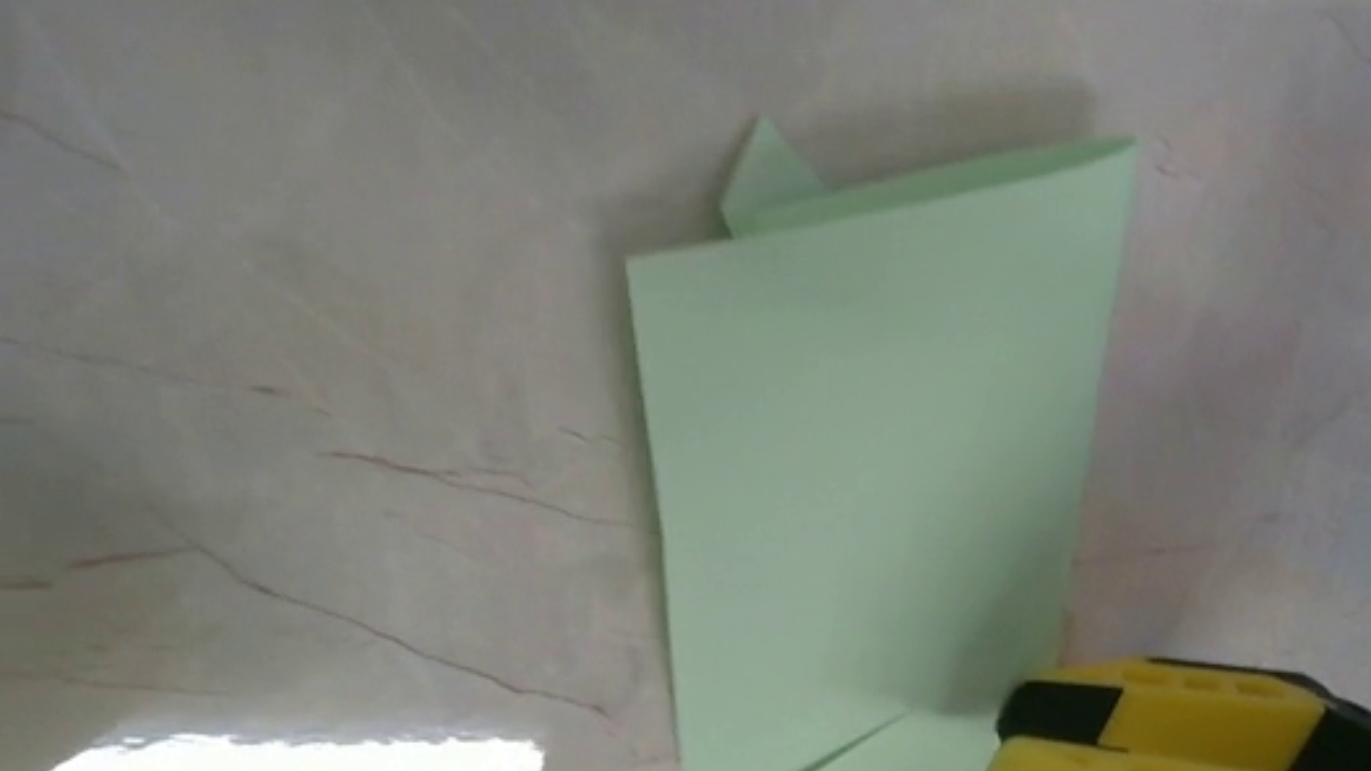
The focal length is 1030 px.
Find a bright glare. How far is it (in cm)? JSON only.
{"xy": [181, 759], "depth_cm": 10.8}
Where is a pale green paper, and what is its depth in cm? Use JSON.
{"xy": [869, 368], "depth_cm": 15.7}
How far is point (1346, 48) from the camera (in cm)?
22.4
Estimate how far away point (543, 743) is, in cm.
14.0
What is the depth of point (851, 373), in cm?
15.5
